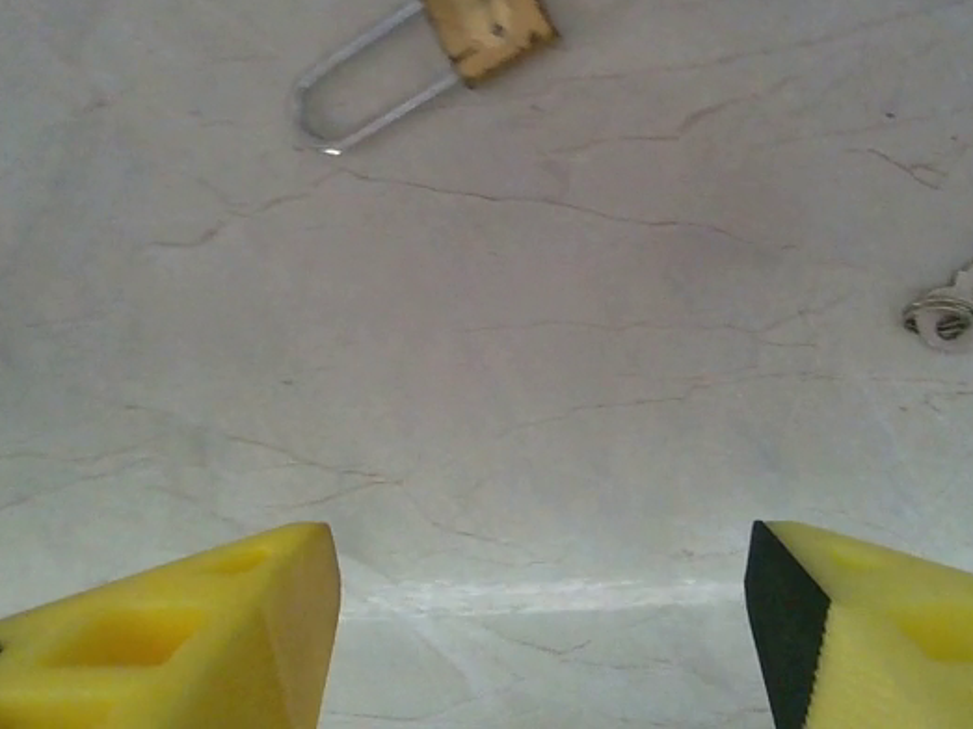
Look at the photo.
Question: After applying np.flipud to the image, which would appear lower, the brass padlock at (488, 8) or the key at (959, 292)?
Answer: the brass padlock

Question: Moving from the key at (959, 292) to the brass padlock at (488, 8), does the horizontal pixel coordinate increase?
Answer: no

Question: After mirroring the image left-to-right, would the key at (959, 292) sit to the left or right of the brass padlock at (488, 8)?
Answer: left

